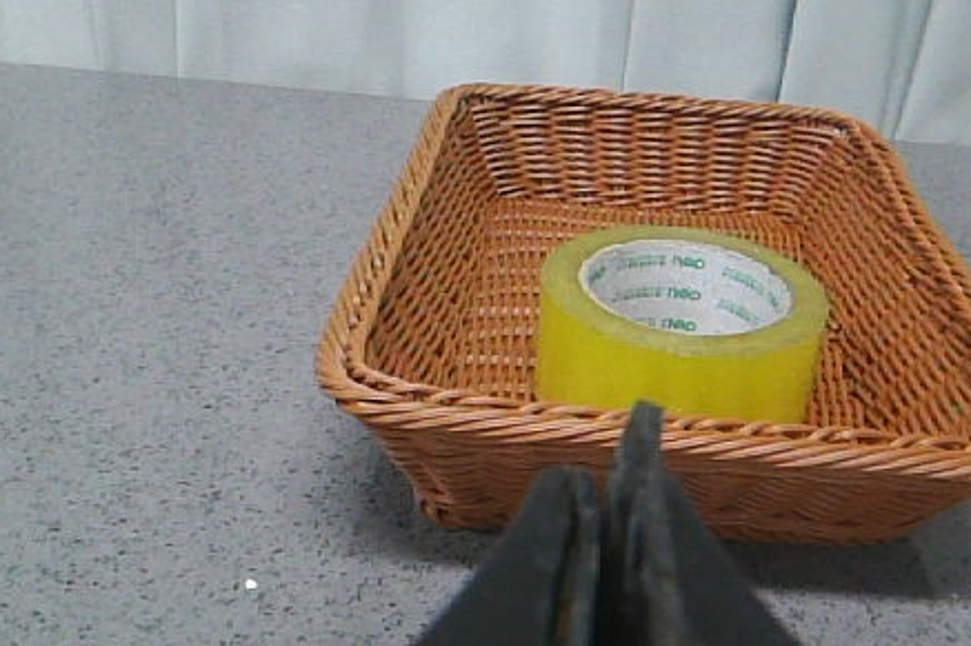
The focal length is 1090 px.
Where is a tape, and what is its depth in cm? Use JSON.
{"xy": [725, 340], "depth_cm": 38.0}
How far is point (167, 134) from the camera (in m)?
0.69
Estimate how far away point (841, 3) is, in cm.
76.6
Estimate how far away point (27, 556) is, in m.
0.34
